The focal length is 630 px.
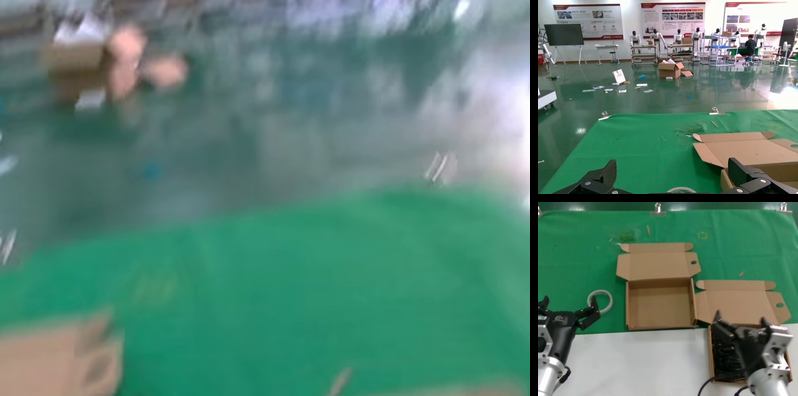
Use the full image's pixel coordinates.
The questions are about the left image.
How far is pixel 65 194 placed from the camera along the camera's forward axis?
3.099 meters

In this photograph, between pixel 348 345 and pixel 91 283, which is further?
pixel 91 283

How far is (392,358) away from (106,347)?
25.8cm

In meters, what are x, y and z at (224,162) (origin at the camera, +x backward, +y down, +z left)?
(-3.357, -0.185, 0.218)

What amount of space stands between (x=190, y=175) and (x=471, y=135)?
146.0cm

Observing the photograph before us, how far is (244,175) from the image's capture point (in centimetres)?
318.0

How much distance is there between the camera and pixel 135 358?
0.570 metres

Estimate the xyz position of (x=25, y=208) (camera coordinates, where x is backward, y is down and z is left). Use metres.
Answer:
(-2.956, 0.046, 1.171)

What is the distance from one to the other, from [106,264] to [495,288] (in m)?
0.427

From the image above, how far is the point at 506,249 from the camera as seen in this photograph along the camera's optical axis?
701mm

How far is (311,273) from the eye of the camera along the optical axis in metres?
0.688

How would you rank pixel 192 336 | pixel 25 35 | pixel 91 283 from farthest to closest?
1. pixel 25 35
2. pixel 91 283
3. pixel 192 336

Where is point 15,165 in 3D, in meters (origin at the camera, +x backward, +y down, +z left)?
(-3.533, -0.196, 1.449)

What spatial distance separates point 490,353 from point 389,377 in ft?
0.297

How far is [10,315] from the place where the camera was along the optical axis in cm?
65.2

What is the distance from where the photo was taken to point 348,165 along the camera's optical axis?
10.545 feet

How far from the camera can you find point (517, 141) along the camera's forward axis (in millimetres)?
3302

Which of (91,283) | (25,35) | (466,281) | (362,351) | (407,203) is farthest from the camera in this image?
(25,35)

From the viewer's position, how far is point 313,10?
6.716 meters

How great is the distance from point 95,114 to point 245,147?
1364 mm

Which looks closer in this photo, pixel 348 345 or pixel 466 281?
pixel 348 345

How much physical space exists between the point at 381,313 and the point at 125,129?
352.5 cm

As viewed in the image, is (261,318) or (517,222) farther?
(517,222)
